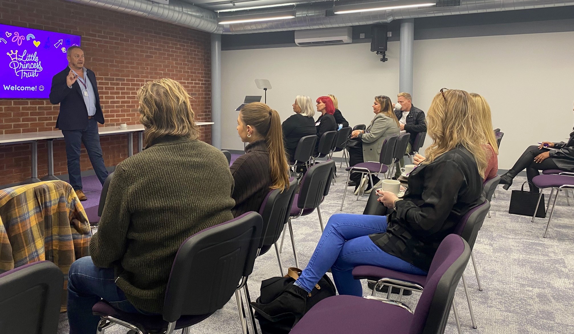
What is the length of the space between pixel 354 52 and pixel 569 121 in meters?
3.67

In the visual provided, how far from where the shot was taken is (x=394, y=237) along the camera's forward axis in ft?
6.55

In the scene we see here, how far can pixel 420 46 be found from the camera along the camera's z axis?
7672 millimetres

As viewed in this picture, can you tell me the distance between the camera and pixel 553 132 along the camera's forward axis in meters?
6.95

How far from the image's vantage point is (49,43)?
5957 millimetres

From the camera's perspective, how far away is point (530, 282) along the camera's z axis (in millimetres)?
2947

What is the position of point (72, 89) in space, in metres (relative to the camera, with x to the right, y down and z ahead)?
(-2.38, -0.86, 4.96)

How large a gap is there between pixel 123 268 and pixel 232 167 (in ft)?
2.63

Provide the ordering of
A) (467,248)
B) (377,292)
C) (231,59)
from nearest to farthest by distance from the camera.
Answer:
(467,248)
(377,292)
(231,59)

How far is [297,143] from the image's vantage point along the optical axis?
5.27m

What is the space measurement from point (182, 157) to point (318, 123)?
5620 millimetres

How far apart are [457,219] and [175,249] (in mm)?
1202

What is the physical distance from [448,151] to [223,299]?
3.74 feet

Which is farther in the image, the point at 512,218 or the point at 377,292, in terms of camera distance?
the point at 512,218

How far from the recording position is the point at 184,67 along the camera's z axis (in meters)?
8.57

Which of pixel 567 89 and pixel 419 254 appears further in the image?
pixel 567 89

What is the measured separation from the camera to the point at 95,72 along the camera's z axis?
6.77 meters

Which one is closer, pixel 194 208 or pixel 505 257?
pixel 194 208

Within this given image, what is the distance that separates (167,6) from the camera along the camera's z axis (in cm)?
692

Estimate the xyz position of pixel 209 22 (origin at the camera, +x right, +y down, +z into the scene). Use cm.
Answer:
(-139, -258, 798)

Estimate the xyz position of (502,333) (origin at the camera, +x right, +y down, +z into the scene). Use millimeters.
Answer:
(1103, 854, 2291)

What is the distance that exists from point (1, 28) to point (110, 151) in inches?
93.6

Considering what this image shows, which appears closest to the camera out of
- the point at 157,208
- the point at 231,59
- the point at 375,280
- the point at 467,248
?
the point at 467,248
